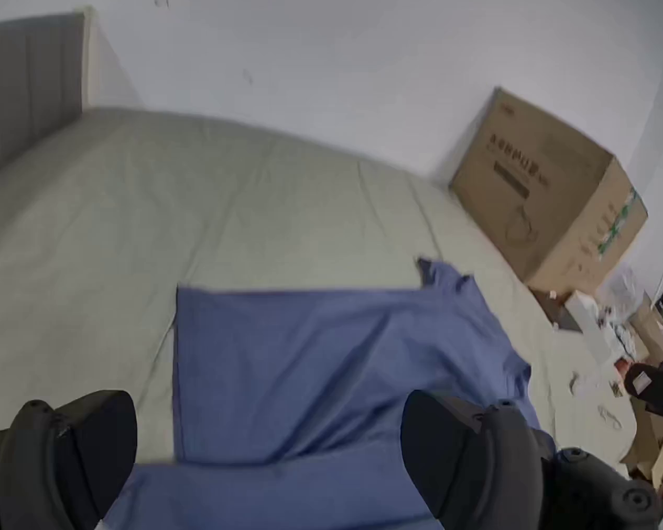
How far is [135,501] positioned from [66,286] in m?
0.29

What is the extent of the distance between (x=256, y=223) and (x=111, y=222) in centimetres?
26.3

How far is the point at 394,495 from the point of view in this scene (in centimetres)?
27.6

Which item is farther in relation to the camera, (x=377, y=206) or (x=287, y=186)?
(x=377, y=206)

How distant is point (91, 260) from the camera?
334 mm

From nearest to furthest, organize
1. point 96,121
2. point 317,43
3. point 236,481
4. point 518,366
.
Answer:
point 236,481
point 518,366
point 96,121
point 317,43

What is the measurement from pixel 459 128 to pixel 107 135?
1.27 m

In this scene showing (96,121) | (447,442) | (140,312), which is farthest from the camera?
(96,121)

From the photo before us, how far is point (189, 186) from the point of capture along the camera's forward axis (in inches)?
21.74

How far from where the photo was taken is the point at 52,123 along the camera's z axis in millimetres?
531

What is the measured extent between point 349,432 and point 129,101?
1155mm

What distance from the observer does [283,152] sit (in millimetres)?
848

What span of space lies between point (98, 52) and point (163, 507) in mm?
1222

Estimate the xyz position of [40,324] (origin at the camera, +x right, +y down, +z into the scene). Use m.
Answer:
(-0.347, 0.076, 0.237)

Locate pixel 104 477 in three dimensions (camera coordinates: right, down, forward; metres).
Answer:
(-0.062, 0.064, 0.054)

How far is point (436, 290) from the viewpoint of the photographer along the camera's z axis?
23.58 inches

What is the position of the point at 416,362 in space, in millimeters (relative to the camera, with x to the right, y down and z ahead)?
(137, 148, 442)

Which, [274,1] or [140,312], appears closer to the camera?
[140,312]

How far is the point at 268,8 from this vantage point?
69.6 centimetres

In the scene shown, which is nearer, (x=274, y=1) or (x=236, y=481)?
(x=236, y=481)

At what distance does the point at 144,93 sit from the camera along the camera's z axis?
2.542 ft

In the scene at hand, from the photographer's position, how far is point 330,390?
352mm

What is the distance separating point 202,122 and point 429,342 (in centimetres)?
91.5
